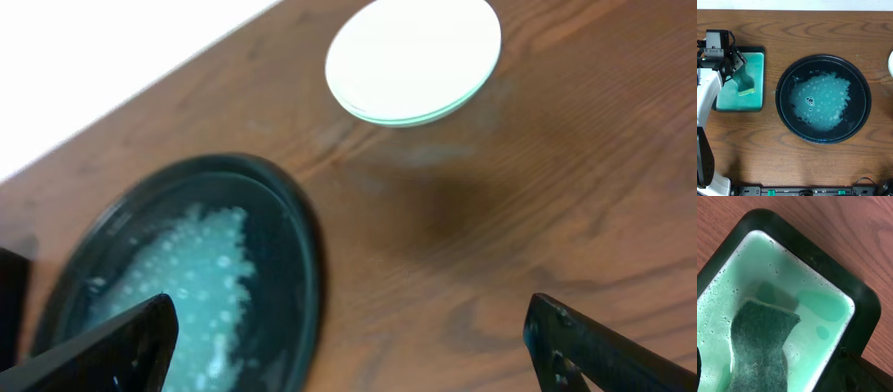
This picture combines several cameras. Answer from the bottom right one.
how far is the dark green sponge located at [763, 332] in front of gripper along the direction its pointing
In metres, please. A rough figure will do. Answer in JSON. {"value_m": 0.07}
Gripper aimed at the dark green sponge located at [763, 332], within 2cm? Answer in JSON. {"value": false}
